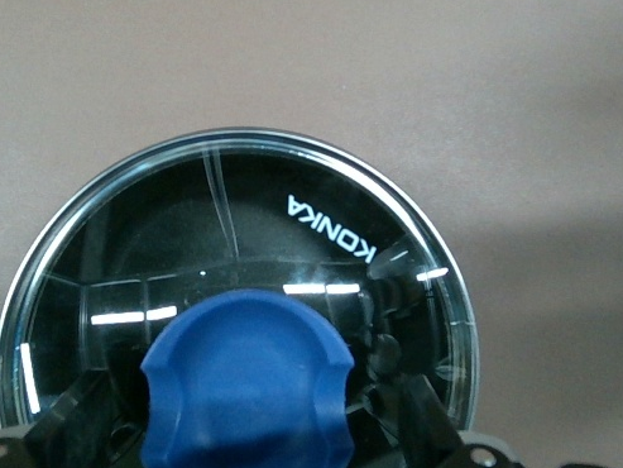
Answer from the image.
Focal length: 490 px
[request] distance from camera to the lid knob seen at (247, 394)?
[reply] 13.3cm
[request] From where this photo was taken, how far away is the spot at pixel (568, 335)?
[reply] 28.5cm
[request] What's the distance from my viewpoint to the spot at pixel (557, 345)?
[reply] 28.4cm
